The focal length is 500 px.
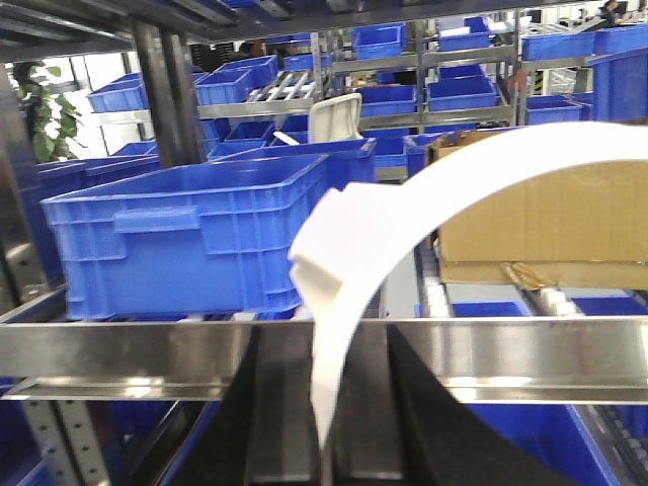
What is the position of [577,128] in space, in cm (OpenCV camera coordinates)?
(5.1, -2.0, 10.2)

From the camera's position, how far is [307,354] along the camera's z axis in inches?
3.92

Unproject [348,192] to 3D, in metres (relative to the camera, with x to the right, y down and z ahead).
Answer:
(0.006, -0.008, 0.111)

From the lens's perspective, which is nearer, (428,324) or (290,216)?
(428,324)

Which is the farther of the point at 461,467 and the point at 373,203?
the point at 373,203

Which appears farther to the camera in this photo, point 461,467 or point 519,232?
point 519,232

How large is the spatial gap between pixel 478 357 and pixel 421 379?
0.499 metres

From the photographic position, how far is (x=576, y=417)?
3.307ft

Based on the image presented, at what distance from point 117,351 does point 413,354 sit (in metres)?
0.608

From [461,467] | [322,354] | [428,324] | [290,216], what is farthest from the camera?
[290,216]

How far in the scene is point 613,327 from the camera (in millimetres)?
525

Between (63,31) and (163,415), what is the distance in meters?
1.036

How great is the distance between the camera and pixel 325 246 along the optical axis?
10.2cm

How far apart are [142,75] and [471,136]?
29.67 inches

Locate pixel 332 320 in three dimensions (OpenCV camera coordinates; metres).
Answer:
(0.002, 0.018, 0.096)

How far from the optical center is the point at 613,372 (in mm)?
534

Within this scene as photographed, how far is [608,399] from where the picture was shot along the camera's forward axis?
0.537 m

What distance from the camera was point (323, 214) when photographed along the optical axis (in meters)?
0.108

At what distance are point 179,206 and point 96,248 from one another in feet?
0.448

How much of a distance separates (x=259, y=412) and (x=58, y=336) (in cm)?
61.3

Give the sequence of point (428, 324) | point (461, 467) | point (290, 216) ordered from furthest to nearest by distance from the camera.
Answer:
point (290, 216) > point (428, 324) > point (461, 467)

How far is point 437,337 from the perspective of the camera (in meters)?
0.561

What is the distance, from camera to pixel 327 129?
309.4cm
